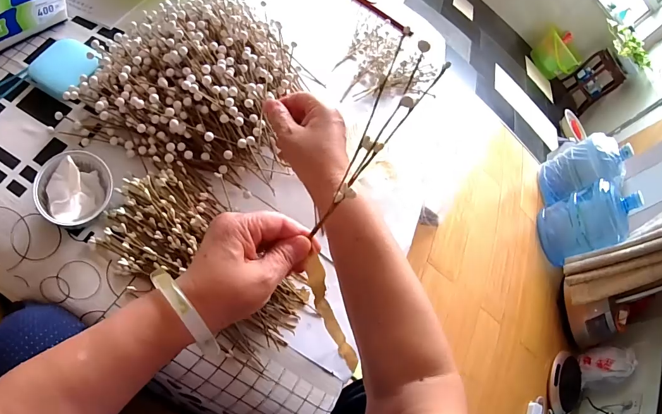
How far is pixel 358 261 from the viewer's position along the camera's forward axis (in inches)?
13.26

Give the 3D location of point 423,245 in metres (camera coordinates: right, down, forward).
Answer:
(0.271, 0.105, 1.100)

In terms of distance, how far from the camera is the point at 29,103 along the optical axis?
1.169ft

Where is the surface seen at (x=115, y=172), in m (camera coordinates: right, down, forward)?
(-0.229, -0.042, 0.371)

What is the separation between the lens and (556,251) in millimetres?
1494

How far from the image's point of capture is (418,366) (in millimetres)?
299

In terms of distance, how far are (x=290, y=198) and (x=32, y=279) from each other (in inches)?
12.25

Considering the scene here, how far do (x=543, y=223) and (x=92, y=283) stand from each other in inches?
63.79

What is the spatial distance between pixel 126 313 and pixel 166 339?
0.114 feet

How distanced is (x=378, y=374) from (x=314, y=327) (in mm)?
131

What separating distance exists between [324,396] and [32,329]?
319 mm

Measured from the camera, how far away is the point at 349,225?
1.122 feet

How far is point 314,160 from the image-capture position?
1.171 ft

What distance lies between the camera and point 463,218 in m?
1.235

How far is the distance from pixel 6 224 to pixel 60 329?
0.144 metres

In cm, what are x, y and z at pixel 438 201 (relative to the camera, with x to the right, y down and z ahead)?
(33.9, -2.1, 118.1)

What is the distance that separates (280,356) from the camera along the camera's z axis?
393mm

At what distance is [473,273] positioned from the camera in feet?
3.867
